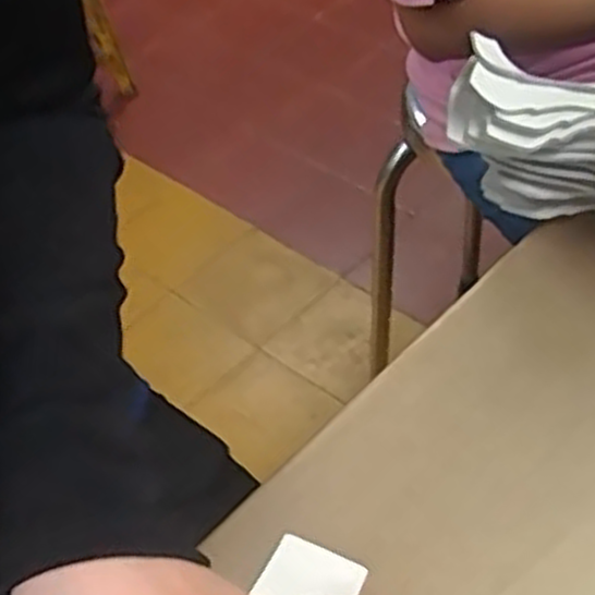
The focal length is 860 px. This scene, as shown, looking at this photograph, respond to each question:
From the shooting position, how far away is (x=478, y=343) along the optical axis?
378mm

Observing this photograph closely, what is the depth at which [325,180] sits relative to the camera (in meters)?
1.533

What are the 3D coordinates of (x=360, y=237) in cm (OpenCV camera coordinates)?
(10.7, -9.8, 145.2)

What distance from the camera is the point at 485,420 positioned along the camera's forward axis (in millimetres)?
355

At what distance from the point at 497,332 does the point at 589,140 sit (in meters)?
0.096

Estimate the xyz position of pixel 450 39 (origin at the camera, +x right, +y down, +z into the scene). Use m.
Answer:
(0.111, -0.182, 0.629)

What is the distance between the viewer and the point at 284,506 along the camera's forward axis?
1.085 feet

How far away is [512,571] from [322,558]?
7.2 cm

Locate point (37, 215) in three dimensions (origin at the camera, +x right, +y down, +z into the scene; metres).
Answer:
(-0.093, -0.029, 0.329)

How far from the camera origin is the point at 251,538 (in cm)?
32.3

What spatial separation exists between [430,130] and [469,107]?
39.9 centimetres

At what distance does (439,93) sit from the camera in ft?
2.473

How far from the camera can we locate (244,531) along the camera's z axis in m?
0.325

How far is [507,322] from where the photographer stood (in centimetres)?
38.5

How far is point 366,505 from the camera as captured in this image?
33.0cm
